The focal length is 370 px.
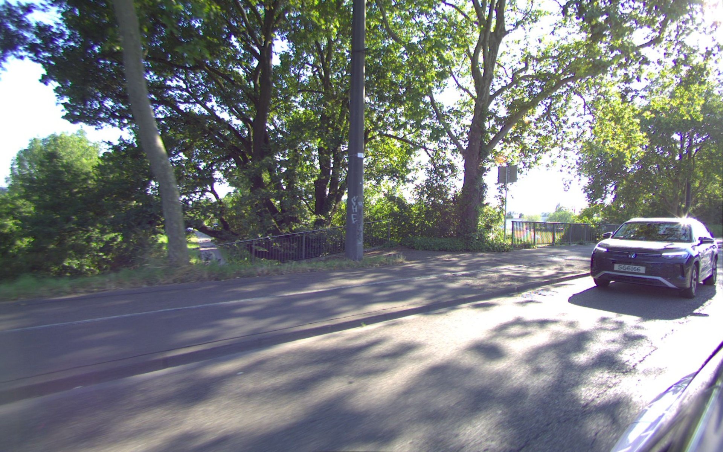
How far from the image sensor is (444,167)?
20.2m

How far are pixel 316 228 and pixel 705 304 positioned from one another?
10583 millimetres

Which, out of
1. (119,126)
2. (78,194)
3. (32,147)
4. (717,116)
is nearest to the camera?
(78,194)

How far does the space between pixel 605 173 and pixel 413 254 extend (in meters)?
34.3

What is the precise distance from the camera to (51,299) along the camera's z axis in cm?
540

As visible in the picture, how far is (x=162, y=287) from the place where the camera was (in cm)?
629

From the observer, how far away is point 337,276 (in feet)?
26.0

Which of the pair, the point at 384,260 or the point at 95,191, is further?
the point at 95,191

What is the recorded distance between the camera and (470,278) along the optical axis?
27.6 ft

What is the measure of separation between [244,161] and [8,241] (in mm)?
22433

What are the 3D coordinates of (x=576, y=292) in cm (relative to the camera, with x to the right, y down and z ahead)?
(461, 143, 785)

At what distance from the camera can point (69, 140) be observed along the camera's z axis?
34797 mm

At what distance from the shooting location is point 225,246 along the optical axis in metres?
13.1

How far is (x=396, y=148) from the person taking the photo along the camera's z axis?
21.6 m

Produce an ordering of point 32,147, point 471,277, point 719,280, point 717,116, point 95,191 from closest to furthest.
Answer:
1. point 471,277
2. point 719,280
3. point 95,191
4. point 717,116
5. point 32,147

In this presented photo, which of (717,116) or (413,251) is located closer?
(413,251)

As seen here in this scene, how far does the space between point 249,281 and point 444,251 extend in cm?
826

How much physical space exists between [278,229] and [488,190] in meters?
10.1

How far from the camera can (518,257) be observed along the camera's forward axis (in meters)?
12.8

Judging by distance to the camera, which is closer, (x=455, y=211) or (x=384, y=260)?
(x=384, y=260)

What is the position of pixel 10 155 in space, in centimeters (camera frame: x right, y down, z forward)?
(-3615, -668, 3905)

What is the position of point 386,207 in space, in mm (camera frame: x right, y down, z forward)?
(1561, -733, 19885)

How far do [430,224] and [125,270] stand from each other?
1328cm
